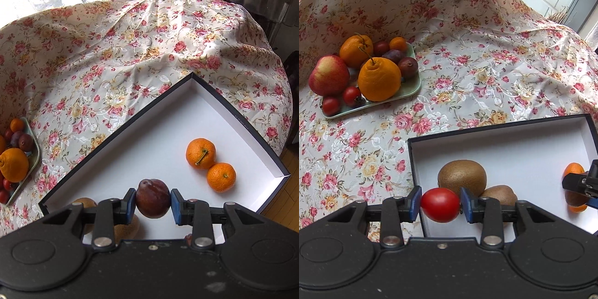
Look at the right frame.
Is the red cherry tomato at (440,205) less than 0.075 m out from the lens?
Nope.
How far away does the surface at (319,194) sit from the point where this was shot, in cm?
20.1 cm.
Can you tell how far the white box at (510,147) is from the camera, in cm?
Roughly 24.1 cm from the viewpoint.
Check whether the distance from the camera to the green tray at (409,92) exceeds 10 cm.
Yep.
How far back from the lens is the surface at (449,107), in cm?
I'd say 25.6 cm.
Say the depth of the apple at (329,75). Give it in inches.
About 7.8 in from the camera.
